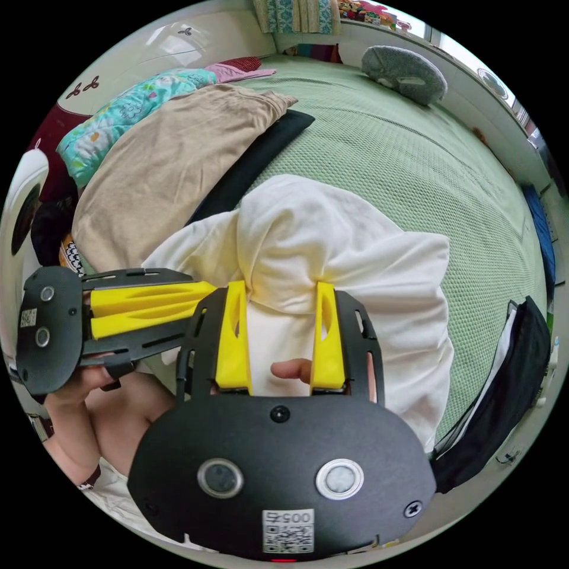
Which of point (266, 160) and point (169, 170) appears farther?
point (266, 160)

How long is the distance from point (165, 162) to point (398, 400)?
45.1cm

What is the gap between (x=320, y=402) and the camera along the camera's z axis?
48 millimetres

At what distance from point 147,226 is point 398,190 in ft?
1.25

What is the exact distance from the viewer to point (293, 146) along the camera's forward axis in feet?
0.80

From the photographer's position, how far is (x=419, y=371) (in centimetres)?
15.9

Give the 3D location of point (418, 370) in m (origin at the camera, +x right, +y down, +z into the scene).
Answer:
(0.176, 0.109, 0.161)

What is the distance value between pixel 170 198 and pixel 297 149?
0.766ft

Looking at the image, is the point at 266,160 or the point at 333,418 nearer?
the point at 333,418

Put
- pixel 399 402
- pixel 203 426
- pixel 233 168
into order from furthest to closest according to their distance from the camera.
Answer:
pixel 233 168 → pixel 399 402 → pixel 203 426

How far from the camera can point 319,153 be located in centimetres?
23.7

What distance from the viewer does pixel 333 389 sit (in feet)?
0.20

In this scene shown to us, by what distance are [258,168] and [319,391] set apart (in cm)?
28.3

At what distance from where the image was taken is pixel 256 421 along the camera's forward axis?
43 millimetres

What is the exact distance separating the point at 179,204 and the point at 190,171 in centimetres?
4.8

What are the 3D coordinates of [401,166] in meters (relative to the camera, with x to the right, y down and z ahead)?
(0.227, -0.237, 0.224)

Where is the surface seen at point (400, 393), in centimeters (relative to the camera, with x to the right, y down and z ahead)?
(14.6, 13.4, 15.4)

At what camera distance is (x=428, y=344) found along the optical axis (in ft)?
0.50

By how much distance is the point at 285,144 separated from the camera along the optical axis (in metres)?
0.23

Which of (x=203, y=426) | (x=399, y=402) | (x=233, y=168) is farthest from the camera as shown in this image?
(x=233, y=168)

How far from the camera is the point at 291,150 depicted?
0.24 m

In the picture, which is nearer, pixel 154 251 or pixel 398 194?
pixel 154 251

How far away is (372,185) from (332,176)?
0.222 feet
